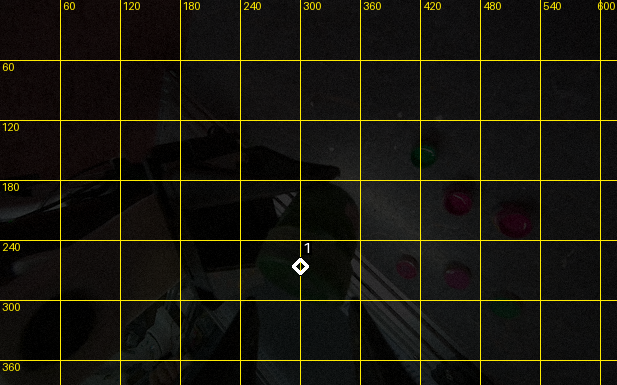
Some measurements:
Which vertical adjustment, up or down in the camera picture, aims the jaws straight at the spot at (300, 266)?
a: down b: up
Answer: b
